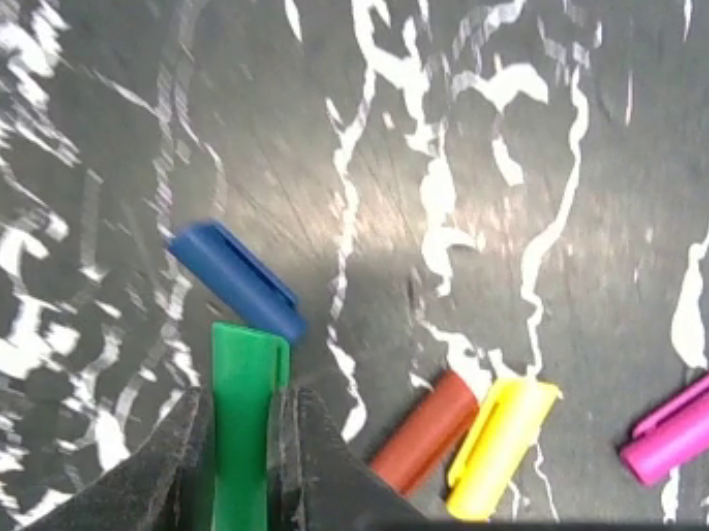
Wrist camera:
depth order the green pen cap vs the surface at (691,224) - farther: The surface at (691,224).
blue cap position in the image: (240,279)
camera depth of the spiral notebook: No spiral notebook visible.
